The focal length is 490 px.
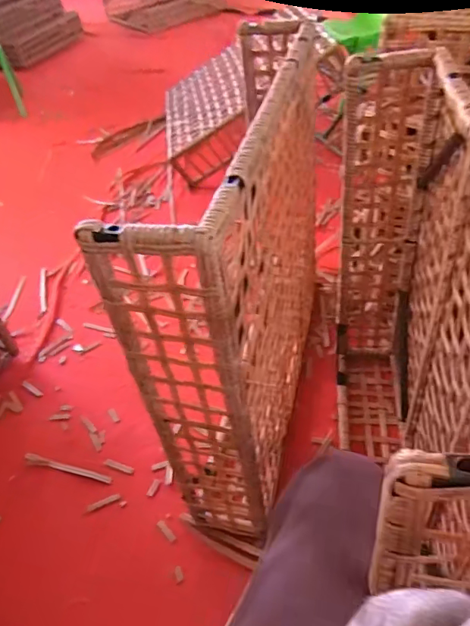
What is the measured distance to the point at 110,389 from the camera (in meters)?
1.08

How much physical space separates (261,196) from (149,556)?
0.65 meters

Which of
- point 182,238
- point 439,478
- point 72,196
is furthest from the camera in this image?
point 72,196

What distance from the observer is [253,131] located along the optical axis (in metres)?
0.54

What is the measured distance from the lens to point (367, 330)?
1102 mm

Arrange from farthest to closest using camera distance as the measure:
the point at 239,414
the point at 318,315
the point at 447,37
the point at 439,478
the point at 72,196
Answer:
the point at 72,196
the point at 318,315
the point at 447,37
the point at 239,414
the point at 439,478

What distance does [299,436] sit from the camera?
3.160 feet

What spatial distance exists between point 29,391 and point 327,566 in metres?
0.89

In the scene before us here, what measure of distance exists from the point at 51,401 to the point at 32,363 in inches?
5.28

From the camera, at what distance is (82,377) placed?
1.13 meters

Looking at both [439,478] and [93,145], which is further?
[93,145]

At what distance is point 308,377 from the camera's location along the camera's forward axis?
106.5cm

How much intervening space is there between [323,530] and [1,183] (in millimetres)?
1823

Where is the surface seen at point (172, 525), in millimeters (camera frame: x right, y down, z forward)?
(-110, 376, 865)

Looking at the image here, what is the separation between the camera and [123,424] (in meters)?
1.03

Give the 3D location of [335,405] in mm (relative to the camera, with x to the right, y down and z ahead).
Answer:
(206, 190, 1002)

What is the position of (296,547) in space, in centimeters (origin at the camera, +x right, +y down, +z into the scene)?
(5.3, 20.3, 42.4)

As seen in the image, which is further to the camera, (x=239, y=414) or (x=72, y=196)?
(x=72, y=196)

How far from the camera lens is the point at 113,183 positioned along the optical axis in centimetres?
176.9

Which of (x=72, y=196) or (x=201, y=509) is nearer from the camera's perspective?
(x=201, y=509)

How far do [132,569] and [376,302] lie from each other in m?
0.71

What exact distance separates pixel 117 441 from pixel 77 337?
344 millimetres

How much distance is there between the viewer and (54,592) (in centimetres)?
81.4
